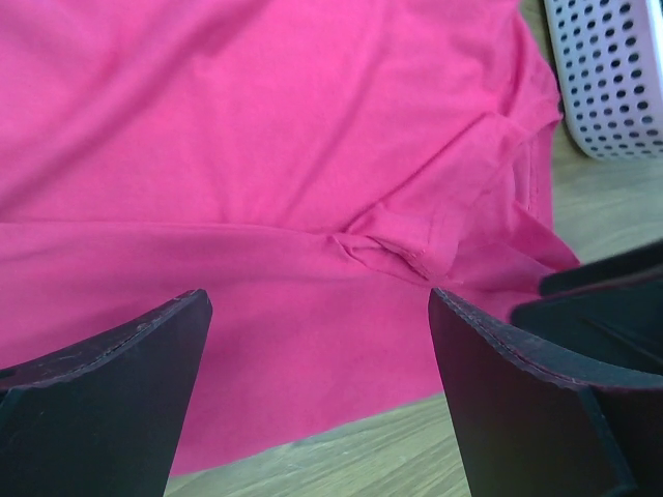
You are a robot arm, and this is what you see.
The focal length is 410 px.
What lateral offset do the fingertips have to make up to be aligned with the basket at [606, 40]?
right: 21cm
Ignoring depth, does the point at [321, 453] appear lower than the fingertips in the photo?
yes
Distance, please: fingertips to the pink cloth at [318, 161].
10cm
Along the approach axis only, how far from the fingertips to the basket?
23cm
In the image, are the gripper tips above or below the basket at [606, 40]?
below
